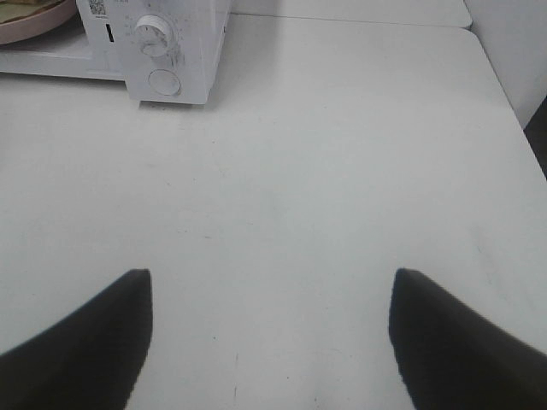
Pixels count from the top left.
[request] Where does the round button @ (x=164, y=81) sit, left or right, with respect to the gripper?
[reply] left
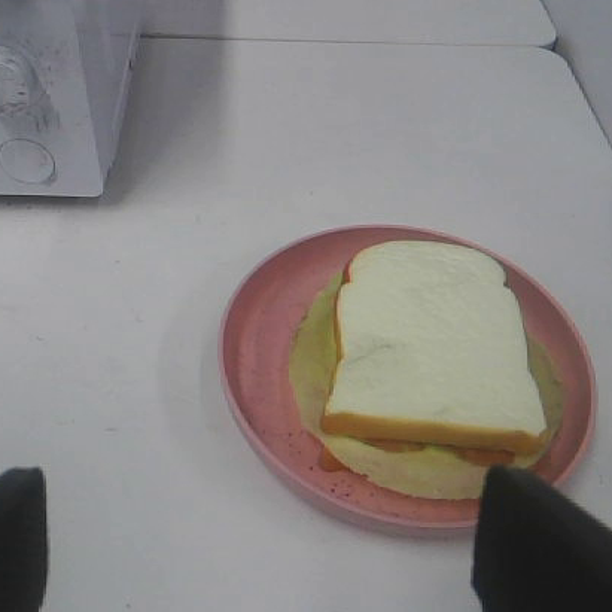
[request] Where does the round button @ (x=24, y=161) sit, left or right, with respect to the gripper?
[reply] left
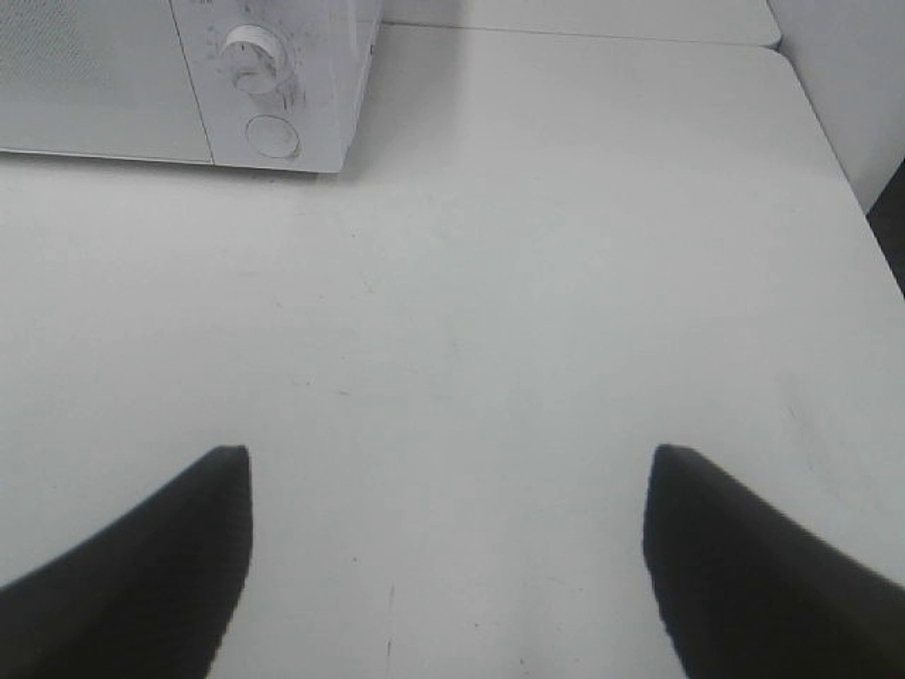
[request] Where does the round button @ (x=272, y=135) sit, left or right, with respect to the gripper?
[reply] left
